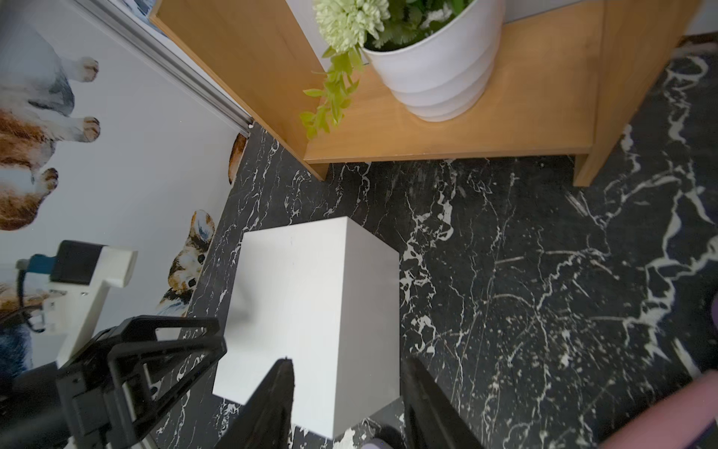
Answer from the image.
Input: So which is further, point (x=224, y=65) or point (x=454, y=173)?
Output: Point (x=454, y=173)
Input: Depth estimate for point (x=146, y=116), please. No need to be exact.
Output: ~22 in
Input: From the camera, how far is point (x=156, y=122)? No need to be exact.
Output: ~22 in
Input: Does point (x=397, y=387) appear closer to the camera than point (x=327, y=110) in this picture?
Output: Nope
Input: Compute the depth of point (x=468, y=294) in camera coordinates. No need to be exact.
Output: ~12 in
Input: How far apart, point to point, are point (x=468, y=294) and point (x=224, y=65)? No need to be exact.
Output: ~14 in
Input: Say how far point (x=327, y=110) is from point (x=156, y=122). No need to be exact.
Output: ~21 in
